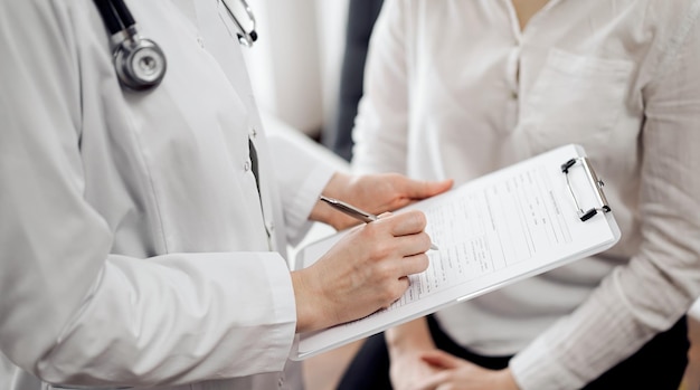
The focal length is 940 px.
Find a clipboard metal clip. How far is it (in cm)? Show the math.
Pixel: (593, 183)
Edges: (575, 158), (596, 213)
Apparent size = sqrt((596 - 575)**2 + (213 - 158)**2) = 59 px
Actual size ~ 5.4 cm
Distance = focal length * actual size / apparent size = 940 * 5.4 / 59 = 86.0 cm
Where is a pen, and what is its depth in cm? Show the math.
Pixel: (355, 212)
Edges: (320, 197), (436, 248)
Apparent size = sqrt((436 - 320)**2 + (248 - 197)**2) = 127 px
Actual size ~ 11.7 cm
Distance = focal length * actual size / apparent size = 940 * 11.7 / 127 = 86.6 cm
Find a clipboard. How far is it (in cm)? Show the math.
Pixel: (490, 238)
Edges: (291, 357), (602, 182)
Apparent size = sqrt((602 - 291)**2 + (357 - 182)**2) = 357 px
Actual size ~ 32.6 cm
Distance = focal length * actual size / apparent size = 940 * 32.6 / 357 = 85.8 cm
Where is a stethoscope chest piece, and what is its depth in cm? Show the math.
Pixel: (139, 63)
Edges: (121, 43), (158, 84)
Apparent size = sqrt((158 - 121)**2 + (84 - 43)**2) = 55 px
Actual size ~ 4.3 cm
Distance = focal length * actual size / apparent size = 940 * 4.3 / 55 = 73.5 cm
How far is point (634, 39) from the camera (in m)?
0.92
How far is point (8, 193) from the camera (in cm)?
68.6
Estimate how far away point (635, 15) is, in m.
0.91
